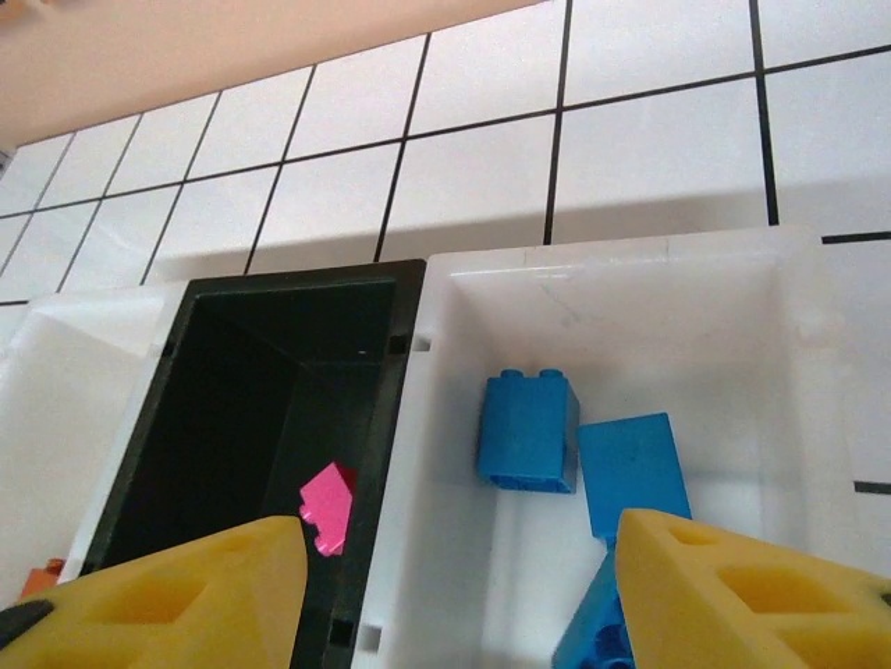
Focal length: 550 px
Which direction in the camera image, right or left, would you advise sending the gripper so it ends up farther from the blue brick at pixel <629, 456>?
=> left
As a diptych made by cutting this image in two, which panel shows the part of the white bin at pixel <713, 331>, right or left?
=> right
